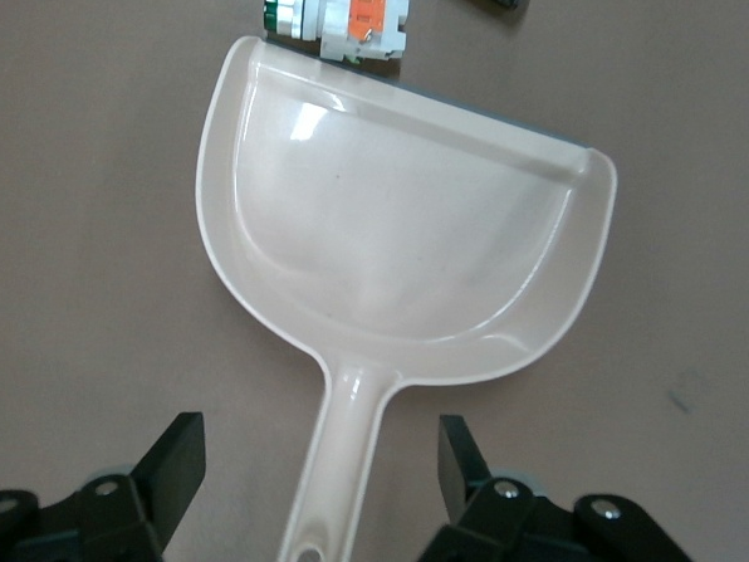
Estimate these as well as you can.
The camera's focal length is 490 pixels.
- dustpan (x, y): (397, 236)
